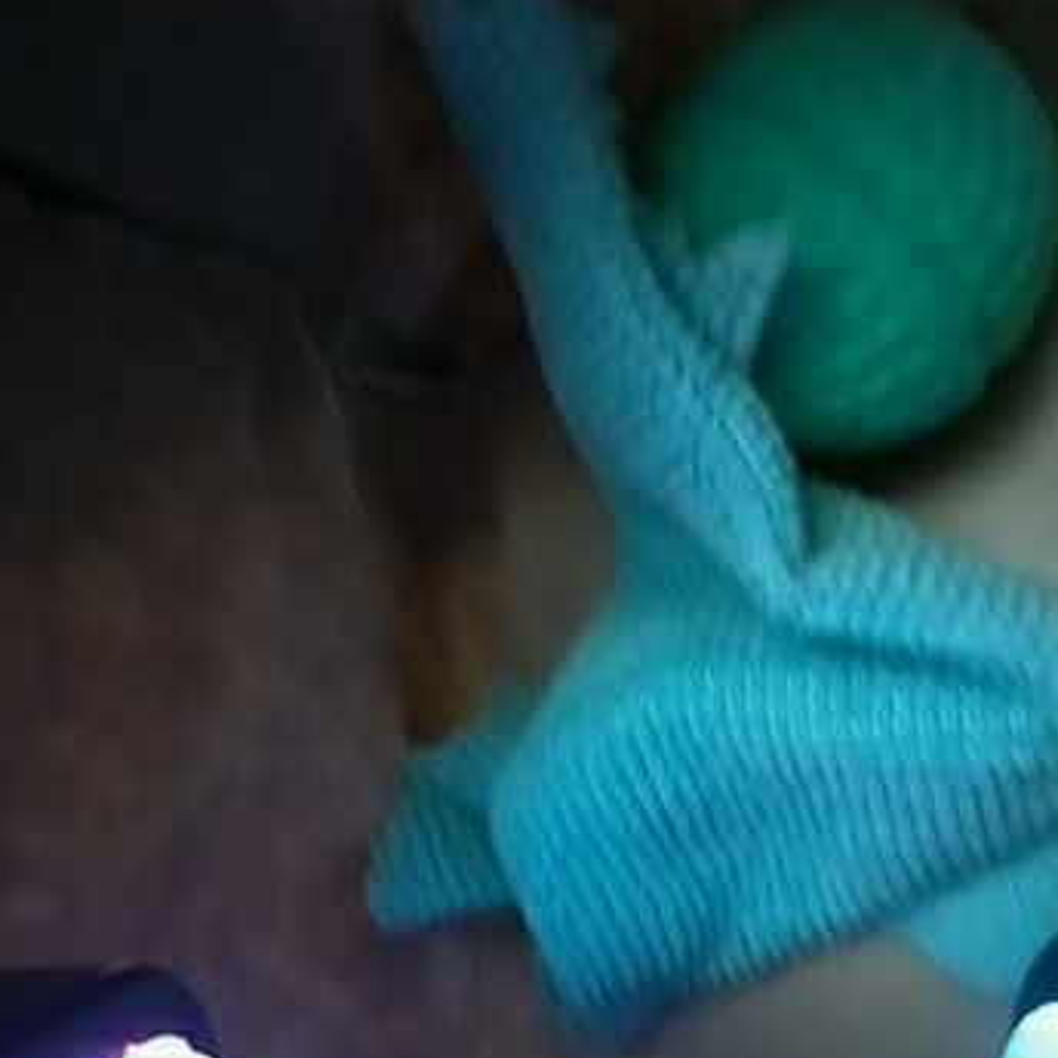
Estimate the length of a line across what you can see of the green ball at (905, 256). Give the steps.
Physical span ≈ 4.0 cm
Opposite edges: (760, 19), (985, 386)
Span in pixels = √((985 - 760)² + (386 - 19)²) = 430 px
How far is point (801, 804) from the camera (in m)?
0.10
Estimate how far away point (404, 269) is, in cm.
12.3
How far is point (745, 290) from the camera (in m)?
0.09
